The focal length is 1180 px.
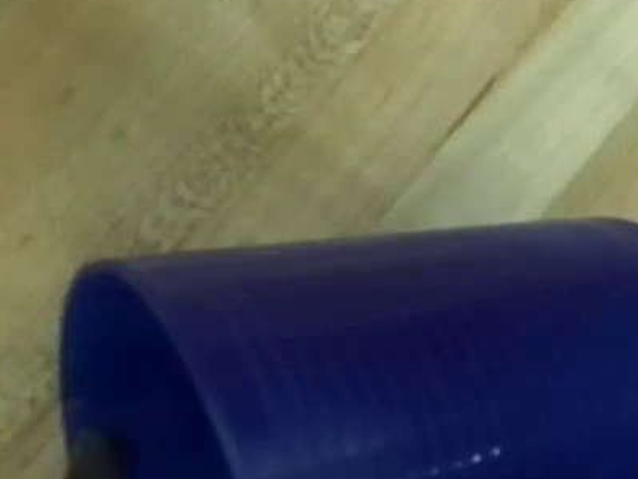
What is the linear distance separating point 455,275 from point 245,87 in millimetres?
60

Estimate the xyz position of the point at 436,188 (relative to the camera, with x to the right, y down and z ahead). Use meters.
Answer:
(0.023, -0.010, 0.236)

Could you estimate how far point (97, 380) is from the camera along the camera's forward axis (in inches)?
7.47

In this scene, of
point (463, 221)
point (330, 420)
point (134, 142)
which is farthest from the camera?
point (463, 221)

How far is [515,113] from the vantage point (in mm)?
240

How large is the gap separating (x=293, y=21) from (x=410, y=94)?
0.091 feet

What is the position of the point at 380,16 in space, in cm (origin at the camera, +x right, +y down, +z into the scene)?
(1.1, -4.1, 22.6)

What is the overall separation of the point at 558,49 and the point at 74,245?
0.341 ft

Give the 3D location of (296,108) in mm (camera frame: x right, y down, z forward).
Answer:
(-4, -24, 222)

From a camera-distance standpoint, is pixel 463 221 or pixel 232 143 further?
pixel 463 221

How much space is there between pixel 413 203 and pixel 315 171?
0.022 m

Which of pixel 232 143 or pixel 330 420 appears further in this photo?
pixel 232 143

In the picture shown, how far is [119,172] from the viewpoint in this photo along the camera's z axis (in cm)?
21.1

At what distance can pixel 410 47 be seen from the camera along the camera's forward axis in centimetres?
22.9

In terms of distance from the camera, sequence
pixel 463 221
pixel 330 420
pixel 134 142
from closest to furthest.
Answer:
pixel 330 420
pixel 134 142
pixel 463 221

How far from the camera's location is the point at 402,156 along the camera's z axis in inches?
9.14

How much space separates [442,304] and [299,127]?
0.061m

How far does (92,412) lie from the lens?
19.2 cm

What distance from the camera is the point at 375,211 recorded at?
0.760 ft

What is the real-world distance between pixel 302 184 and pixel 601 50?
0.069 metres

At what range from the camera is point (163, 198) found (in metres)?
0.215

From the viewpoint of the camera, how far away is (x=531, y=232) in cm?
20.2
